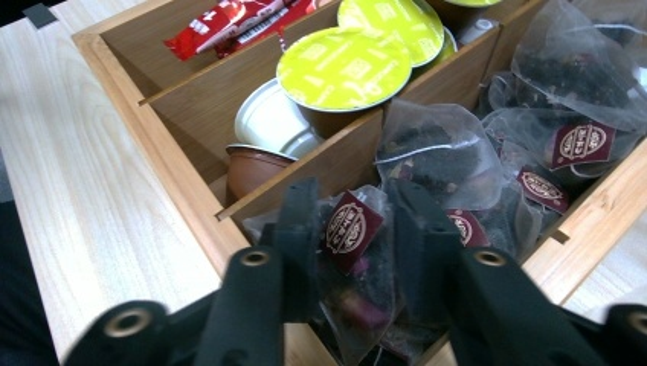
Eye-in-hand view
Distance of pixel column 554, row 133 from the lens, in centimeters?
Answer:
Around 13.7 cm.
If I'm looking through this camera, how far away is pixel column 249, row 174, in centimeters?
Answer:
Around 13.9 cm.
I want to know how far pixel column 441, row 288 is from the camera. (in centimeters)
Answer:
Around 7.0 cm.
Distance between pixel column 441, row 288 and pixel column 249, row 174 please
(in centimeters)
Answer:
Around 9.3 cm.
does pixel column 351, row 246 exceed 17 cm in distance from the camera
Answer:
No.
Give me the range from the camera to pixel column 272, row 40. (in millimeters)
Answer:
Around 155 mm.
